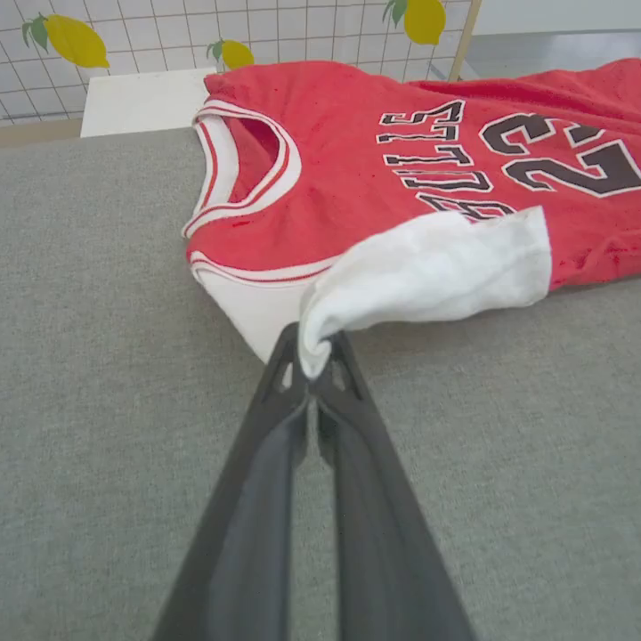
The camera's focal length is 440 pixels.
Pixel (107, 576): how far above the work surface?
0.0 cm
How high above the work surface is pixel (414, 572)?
13.9 cm
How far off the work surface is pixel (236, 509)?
13.6 cm
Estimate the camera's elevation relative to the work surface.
20.3 cm
